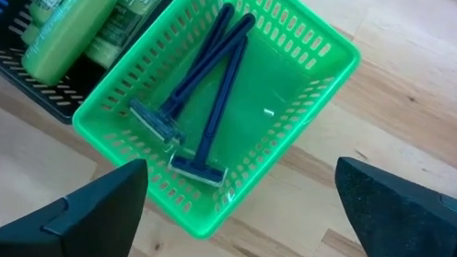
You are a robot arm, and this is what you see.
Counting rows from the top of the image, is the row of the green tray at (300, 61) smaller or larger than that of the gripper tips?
The row number is smaller for the green tray at (300, 61).

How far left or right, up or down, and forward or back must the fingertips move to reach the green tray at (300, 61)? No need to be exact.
5 cm to the right, 2 cm up and 14 cm forward in the hand's frame.

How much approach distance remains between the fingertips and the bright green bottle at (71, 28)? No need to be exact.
Roughly 12 cm.

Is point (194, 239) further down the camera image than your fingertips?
Yes.

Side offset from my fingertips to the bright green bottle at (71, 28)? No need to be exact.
Estimate: 11 cm to the left.

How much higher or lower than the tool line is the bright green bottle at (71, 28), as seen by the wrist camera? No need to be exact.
It's 5 cm up.

